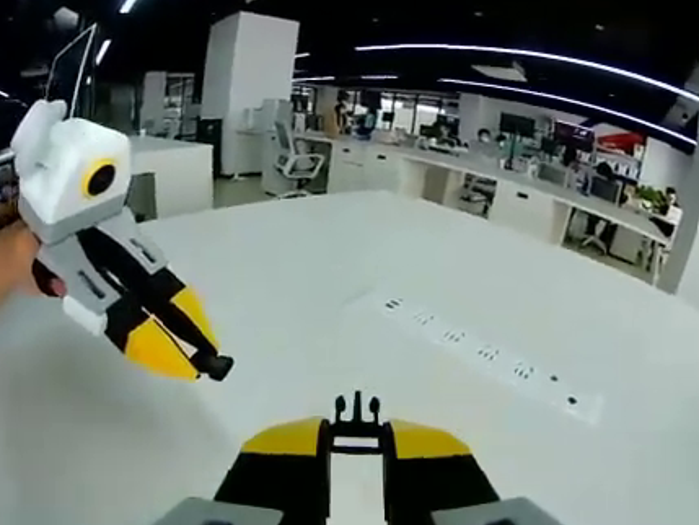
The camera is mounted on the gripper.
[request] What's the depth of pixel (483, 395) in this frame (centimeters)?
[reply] 27.8 centimeters
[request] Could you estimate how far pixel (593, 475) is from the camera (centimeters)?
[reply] 18.5 centimeters
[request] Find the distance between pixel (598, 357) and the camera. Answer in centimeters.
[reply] 33.1 centimeters
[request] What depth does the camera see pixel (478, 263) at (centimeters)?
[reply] 57.5 centimeters
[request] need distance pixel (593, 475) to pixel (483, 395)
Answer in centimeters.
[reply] 13.0 centimeters
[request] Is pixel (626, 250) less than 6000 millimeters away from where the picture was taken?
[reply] yes
